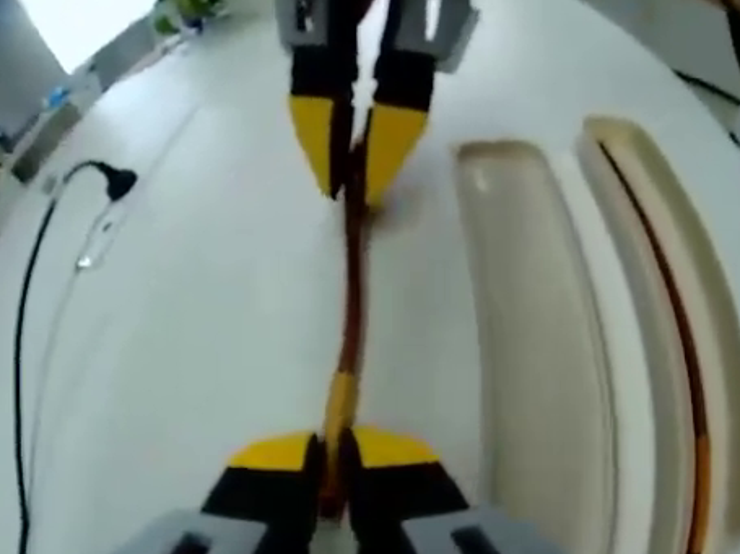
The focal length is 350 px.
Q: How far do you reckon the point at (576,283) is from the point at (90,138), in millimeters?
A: The direct distance between the point at (576,283) and the point at (90,138) works out to 708 millimeters.
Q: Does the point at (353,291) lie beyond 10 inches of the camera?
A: No.
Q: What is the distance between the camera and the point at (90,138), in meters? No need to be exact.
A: Measured from the camera, the point at (90,138) is 0.42 meters away.
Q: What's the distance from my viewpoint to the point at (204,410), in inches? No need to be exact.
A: Relative to the camera, the point at (204,410) sits at a depth of 5 inches.
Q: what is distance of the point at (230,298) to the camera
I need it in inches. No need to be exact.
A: Along the camera's viewing axis, the point at (230,298) is 6 inches out.
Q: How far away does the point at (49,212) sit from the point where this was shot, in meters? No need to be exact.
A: The distance from the camera to the point at (49,212) is 0.18 meters.
